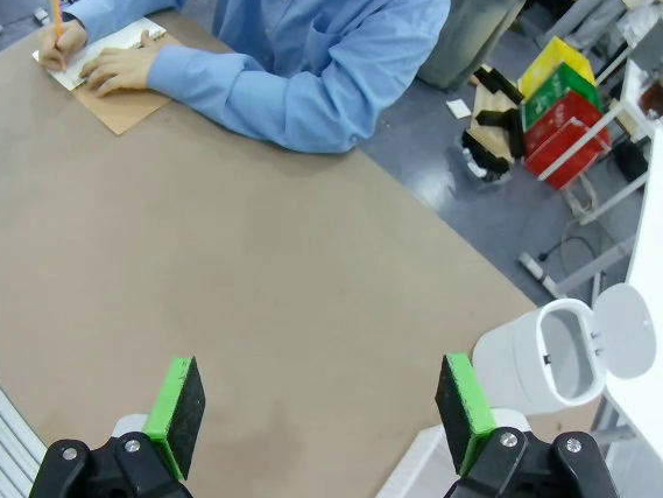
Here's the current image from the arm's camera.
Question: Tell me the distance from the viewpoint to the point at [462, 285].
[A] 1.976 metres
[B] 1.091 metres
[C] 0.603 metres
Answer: C

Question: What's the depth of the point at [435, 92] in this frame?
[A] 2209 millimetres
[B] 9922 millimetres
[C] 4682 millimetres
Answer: A

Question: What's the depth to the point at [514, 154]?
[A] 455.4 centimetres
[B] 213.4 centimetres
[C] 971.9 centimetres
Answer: B

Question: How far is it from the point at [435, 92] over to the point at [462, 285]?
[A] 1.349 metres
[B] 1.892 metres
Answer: B

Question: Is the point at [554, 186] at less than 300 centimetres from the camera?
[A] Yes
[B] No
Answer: A

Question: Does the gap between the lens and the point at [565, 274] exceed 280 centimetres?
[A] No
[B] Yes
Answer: A

